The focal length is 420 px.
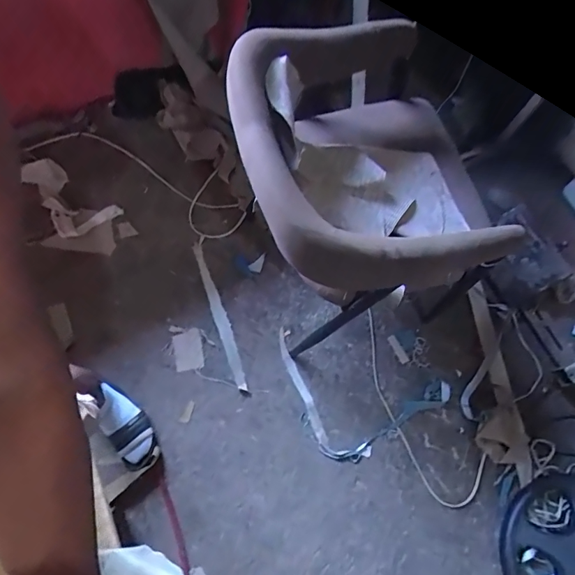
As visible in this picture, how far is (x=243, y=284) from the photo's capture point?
1.373 metres

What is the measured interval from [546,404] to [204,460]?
1.016m

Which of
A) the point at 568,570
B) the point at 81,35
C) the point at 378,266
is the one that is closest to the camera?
the point at 378,266

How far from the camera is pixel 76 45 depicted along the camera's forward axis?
1503 millimetres

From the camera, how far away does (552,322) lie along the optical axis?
4.190ft

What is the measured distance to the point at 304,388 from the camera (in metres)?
1.250

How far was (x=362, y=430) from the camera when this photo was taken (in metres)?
1.211

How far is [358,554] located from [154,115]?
5.199ft

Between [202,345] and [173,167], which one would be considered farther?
[173,167]

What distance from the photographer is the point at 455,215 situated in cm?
88.2

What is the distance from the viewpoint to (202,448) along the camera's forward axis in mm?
1201

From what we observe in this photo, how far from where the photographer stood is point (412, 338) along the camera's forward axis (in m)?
1.300

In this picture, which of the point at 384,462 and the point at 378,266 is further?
the point at 384,462

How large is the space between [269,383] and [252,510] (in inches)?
13.53

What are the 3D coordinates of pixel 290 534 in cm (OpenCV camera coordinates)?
(0.8, 66.2, 112.4)

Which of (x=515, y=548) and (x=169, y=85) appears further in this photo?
(x=169, y=85)

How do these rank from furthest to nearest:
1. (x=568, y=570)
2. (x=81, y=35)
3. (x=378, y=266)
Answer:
1. (x=81, y=35)
2. (x=568, y=570)
3. (x=378, y=266)

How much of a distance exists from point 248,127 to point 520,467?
1167 millimetres

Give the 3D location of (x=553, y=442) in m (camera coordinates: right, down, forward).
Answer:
(0.772, 0.450, 1.214)

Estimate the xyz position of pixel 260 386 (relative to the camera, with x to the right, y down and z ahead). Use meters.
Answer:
(-0.080, 0.294, 1.246)

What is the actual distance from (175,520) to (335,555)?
44.0 cm

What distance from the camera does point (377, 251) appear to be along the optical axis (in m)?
0.623

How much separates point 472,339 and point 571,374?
11.62 inches
